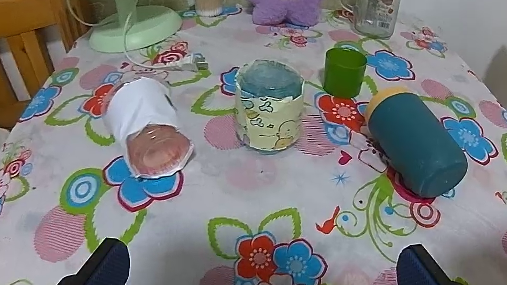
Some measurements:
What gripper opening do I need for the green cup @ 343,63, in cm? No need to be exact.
Somewhere near 5 cm.
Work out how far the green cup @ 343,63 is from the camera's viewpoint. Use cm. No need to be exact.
Close to 39 cm.
